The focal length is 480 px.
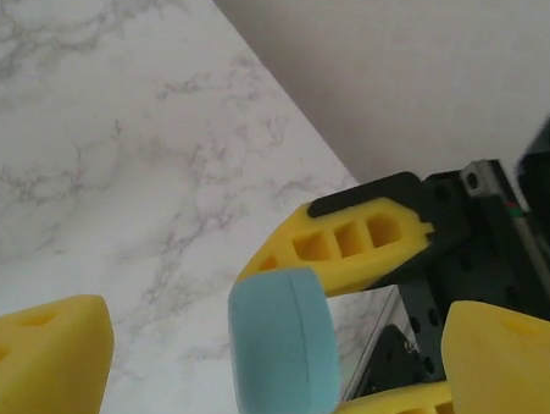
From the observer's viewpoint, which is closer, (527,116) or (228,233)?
(228,233)

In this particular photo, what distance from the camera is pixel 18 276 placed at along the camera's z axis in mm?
348

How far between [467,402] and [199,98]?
502 millimetres

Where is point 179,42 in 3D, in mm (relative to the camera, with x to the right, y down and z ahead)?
(-116, -200, 568)

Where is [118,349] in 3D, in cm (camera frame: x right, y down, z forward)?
(-12.0, 10.9, 37.3)

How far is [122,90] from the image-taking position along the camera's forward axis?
48.0 centimetres

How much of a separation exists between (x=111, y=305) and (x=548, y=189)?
0.34 m

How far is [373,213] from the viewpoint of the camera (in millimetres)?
150

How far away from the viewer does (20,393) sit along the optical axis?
0.06 m

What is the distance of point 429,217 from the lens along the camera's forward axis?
150 millimetres

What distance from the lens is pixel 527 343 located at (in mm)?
76

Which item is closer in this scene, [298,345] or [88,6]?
[298,345]

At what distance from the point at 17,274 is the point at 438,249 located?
0.31m

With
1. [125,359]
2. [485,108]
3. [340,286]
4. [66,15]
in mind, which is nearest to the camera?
[340,286]

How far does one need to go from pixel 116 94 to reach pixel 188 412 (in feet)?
0.99

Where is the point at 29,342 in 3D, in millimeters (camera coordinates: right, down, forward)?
(-35, 19, 69)

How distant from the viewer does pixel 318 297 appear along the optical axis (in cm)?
12.1

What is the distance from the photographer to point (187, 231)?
461mm

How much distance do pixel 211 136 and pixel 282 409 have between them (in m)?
0.44

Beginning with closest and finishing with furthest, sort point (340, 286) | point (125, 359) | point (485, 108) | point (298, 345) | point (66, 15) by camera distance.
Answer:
point (298, 345), point (340, 286), point (125, 359), point (66, 15), point (485, 108)

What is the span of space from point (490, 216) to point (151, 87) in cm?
43.1

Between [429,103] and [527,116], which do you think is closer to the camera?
[527,116]

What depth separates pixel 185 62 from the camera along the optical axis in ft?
1.83
